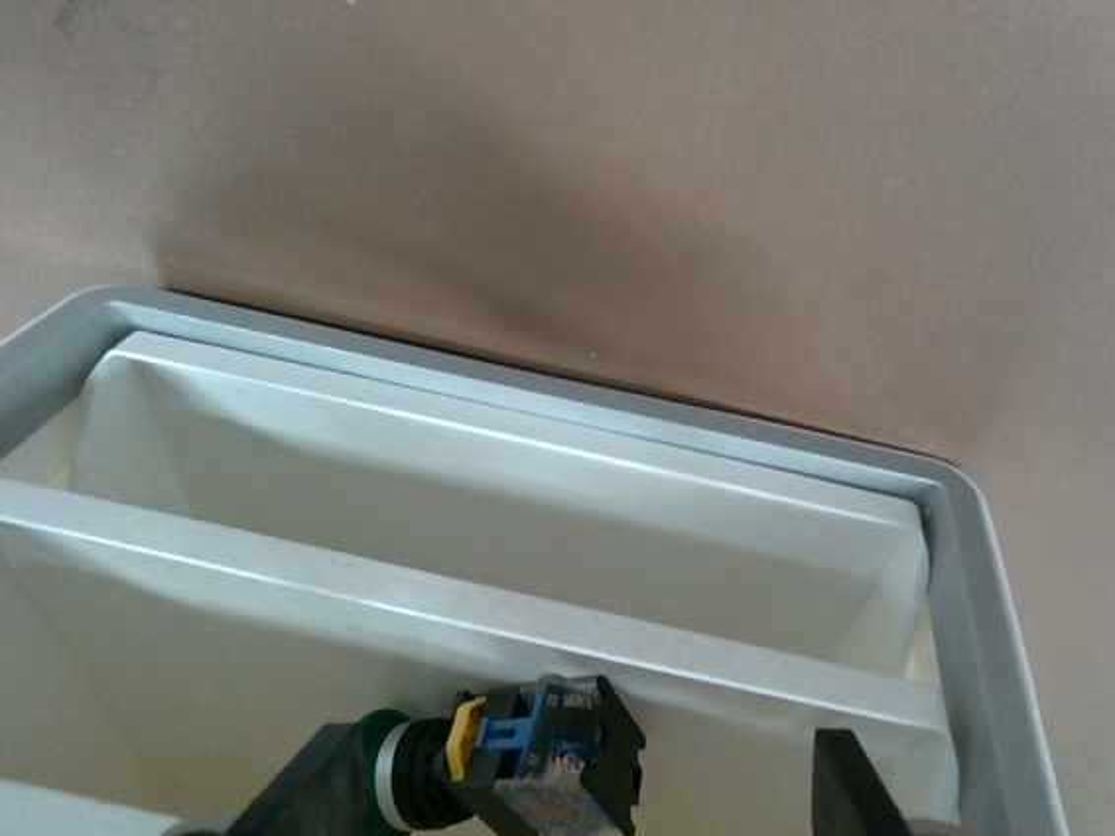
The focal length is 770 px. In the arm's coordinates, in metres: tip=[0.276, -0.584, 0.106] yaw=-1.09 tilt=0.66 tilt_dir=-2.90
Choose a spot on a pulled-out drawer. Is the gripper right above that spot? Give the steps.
Pulled-out drawer: at (590, 418)
Where the gripper would land: (588, 770)
Gap right in the image ≈ -0.022 m
Gap up in the image ≈ 0.017 m
Image right, in the arm's axes = (cos(yaw), sin(yaw)) = (cos(-1.09), sin(-1.09)) = (0.462, -0.887)
Image up, in the arm's axes = (-sin(yaw), cos(yaw)) = (0.887, 0.462)
Move = gap right × image right + gap up × image up = -0.022 × (0.462, -0.887) + 0.017 × (0.887, 0.462) = (0.005, 0.027) m
Goal = tip + move = (0.276, -0.584) + (0.005, 0.027) = (0.281, -0.557) m
Length of the move = √(0.005² + 0.027²) = 0.027 m
Lined up (within 0.02 m)? 0.027 ≥ 0.02, so no
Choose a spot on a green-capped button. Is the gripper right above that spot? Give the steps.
Green-capped button: at (519, 760)
Where the gripper would land: (588, 770)
Gap right in the image ≈ -0.021 m
Gap up in the image ≈ -0.021 m
Image right, in the arm's axes = (cos(yaw), sin(yaw)) = (cos(-1.09), sin(-1.09)) = (0.462, -0.887)
Image up, in the arm's axes = (-sin(yaw), cos(yaw)) = (0.887, 0.462)
Move = gap right × image right + gap up × image up = -0.021 × (0.462, -0.887) + (-0.021) × (0.887, 0.462) = (-0.028, 0.009) m
Goal = tip + move = (0.276, -0.584) + (-0.028, 0.009) = (0.248, -0.575) m
Length of the move = √((-0.028)² + 0.009²) = 0.029 m
Lined up (within 0.02 m)? 0.029 ≥ 0.02, so no
